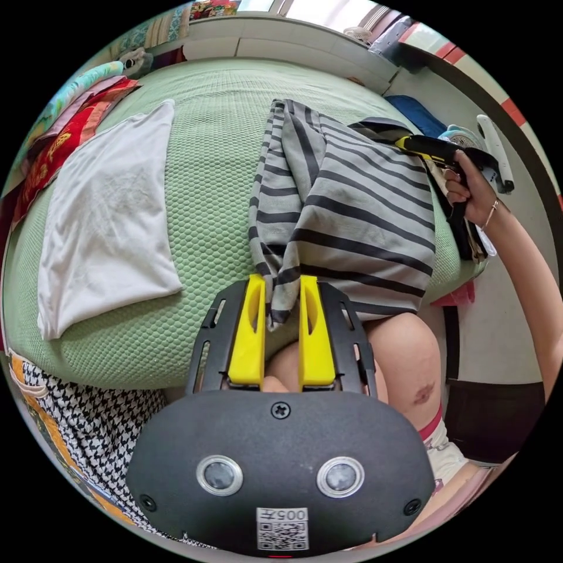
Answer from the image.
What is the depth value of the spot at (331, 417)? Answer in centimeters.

4.4 centimeters.

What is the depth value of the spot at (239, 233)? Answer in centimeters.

19.4 centimeters.

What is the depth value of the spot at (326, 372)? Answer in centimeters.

6.5 centimeters.

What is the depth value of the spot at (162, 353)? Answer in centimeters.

16.2 centimeters.

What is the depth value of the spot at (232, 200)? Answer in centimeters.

19.8 centimeters.

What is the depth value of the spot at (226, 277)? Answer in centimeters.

18.8 centimeters.

